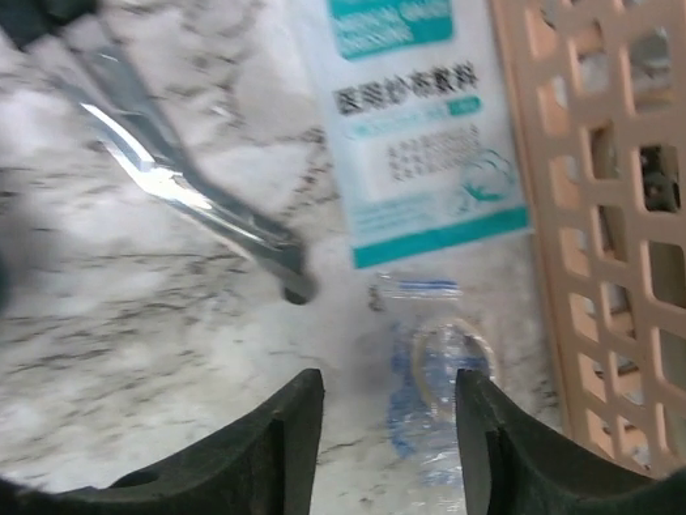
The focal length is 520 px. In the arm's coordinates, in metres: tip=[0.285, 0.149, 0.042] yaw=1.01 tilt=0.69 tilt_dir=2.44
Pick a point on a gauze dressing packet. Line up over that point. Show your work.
Gauze dressing packet: pixel (405, 71)
Spot straight below the gripper: (381, 353)
Gap right in the image ≈ 0.007 m
Gap up in the image ≈ 0.090 m
Image right, in the arm's axes = (cos(yaw), sin(yaw)) = (cos(1.01), sin(1.01)) = (0.532, 0.847)
Image up, in the arm's axes = (-sin(yaw), cos(yaw)) = (-0.847, 0.532)
Move = gap right * image right + gap up * image up = 0.007 * (0.532, 0.847) + 0.090 * (-0.847, 0.532) = (-0.073, 0.054) m
Target = tip + move = (0.285, 0.149) + (-0.073, 0.054) = (0.212, 0.203) m
Distance to move = sqrt((-0.073)^2 + 0.054^2) = 0.091 m
Already lined up (within 0.02 m)? 0.091 >= 0.02, so no
